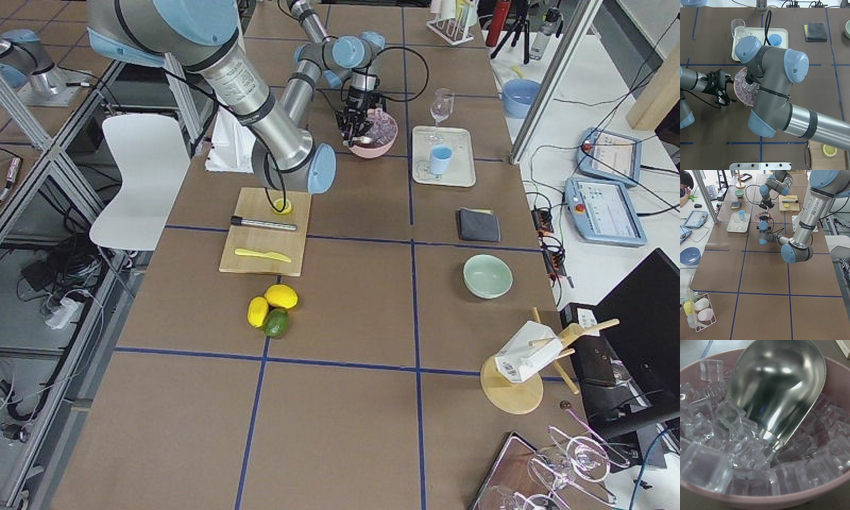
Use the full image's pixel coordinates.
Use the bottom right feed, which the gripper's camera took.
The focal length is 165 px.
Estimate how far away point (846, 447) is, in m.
0.124
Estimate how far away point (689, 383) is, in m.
0.187
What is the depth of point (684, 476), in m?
0.088
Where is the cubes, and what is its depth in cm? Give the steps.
Position in the image: (704, 464)
Endpoints: (680, 457), (731, 478)
Span in the image = √((731 - 680)² + (478 - 457)²) = 55 px
True span ≈ 3.1 cm
Depth = focal length · true span / span in the image = 165 · 3.1 / 55 = 9.3 cm
